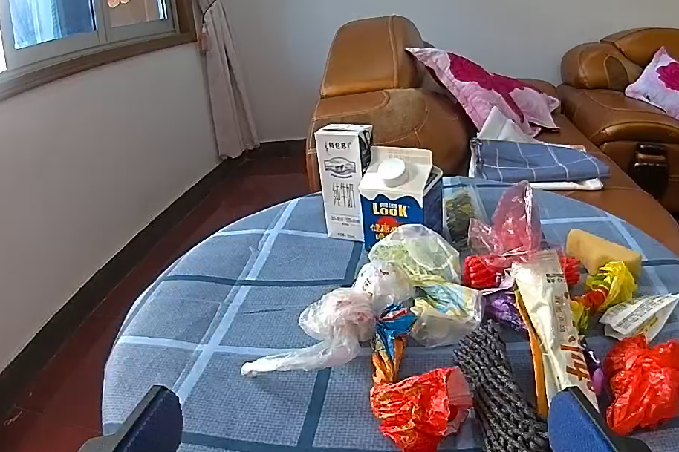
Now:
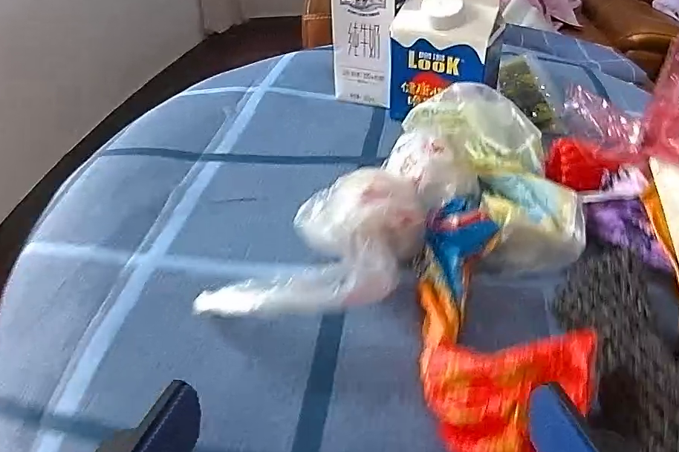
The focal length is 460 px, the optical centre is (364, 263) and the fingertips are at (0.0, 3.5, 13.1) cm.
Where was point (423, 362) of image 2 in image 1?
[371, 393]
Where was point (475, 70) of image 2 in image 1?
[417, 213]
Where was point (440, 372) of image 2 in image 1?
[377, 394]
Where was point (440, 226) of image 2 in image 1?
[383, 319]
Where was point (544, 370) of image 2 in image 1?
[428, 387]
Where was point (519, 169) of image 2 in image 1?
[440, 280]
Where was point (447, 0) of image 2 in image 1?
[395, 164]
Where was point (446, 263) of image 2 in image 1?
[385, 341]
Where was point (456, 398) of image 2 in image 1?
[385, 406]
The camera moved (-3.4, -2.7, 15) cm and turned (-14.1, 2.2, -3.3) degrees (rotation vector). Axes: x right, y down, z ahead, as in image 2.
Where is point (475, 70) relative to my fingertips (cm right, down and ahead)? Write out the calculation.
In image 1: (417, 213)
Lens distortion: too large to triangulate
Estimated depth ≈ 29.5 cm
Right of the camera ≈ 7.7 cm
Down from the camera ≈ -13.5 cm
Offset = (right, down, depth) − fingertips = (7.7, -13.5, 29.5) − (0.0, 3.5, 13.1) = (7.7, -17.0, 16.4) cm
Is that point where the fingertips would close? no
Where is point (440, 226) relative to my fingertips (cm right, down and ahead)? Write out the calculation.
In image 1: (383, 319)
Lens distortion: small
With the camera's turn undone = (383, 319) rotated by (14.1, -2.2, 3.3) degrees = (365, 206)
Shift in x = 365 − 440 = -75 px
Pixels from centre = 365 − 364 = 1 px
Depth = (focal length × move right − pixels from centre × move ahead) / shift = (460 × (-3.4) − 1 × 15) / (-75) = (-1564 − 15) / (-75) = -1579 / (-75) = 21.1 cm
Right of the camera ≈ 3.6 cm
Down from the camera ≈ -1.8 cm
Offset = (right, down, depth) − fingertips = (3.6, -1.8, 21.1) − (0.0, 3.5, 13.1) = (3.6, -5.3, 8.0) cm
Is that point where the fingertips would close? no
